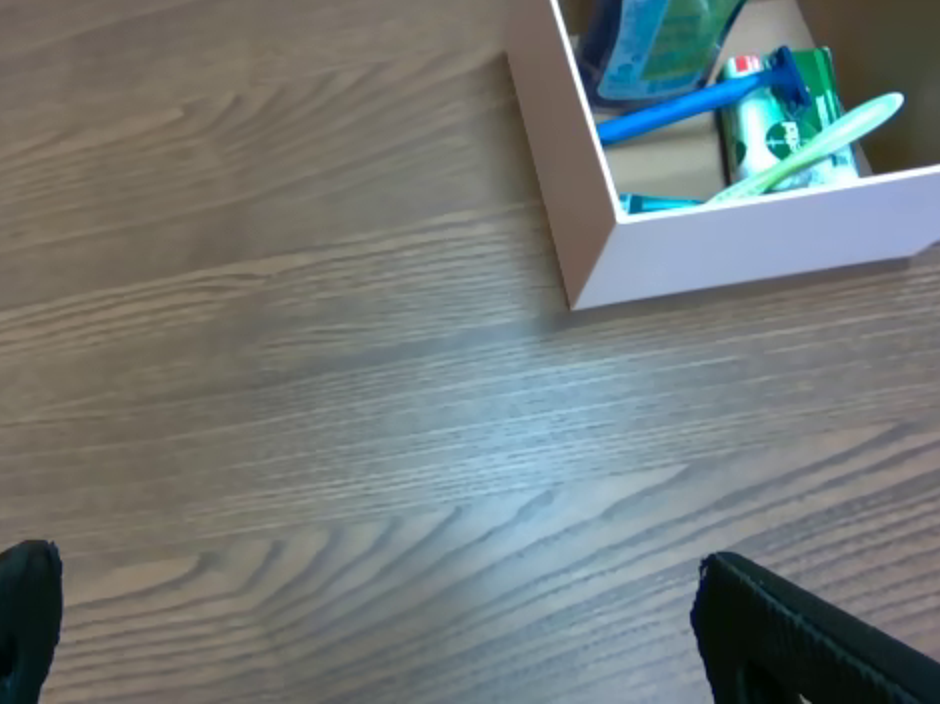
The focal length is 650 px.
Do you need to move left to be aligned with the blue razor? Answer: no
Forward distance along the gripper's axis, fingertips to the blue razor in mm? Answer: ~302 millimeters
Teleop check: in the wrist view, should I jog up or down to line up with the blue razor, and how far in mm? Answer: up 50 millimeters
